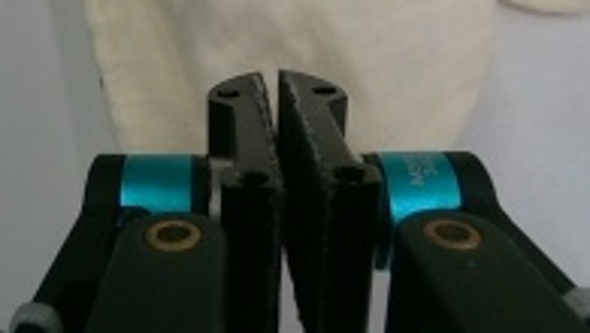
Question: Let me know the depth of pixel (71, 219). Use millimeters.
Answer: 155 mm

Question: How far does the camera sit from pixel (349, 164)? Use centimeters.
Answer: 8.2 cm

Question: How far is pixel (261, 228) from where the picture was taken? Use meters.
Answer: 0.078 m

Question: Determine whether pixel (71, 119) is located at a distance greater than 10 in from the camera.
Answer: no

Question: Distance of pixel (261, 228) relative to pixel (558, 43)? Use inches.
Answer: 5.5 in

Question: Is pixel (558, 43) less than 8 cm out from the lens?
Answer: no

